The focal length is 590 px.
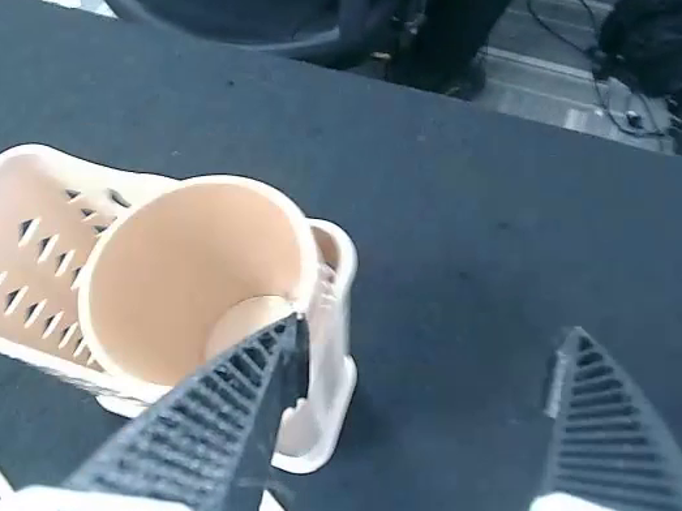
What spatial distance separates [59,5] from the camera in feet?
1.514

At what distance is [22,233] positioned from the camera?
0.247m

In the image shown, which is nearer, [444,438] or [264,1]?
[444,438]

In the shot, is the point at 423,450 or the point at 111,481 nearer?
the point at 111,481

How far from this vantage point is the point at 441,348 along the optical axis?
0.343 m

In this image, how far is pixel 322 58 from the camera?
0.648 meters

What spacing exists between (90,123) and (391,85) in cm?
21.3

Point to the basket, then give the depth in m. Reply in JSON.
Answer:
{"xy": [13, 220], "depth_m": 0.242}

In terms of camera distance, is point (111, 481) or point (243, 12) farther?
point (243, 12)

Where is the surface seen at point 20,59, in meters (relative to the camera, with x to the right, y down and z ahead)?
(-0.240, -0.147, 0.441)

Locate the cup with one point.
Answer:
(197, 286)

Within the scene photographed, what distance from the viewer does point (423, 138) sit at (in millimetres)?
395

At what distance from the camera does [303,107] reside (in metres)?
0.410

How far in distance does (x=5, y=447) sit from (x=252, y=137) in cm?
23.7

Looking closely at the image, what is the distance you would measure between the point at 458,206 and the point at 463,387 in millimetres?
113

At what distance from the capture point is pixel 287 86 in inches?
16.42

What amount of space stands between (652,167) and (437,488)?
0.779ft

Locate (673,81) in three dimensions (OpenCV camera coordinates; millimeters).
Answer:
(441, -231, 777)

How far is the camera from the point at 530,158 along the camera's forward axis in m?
0.383
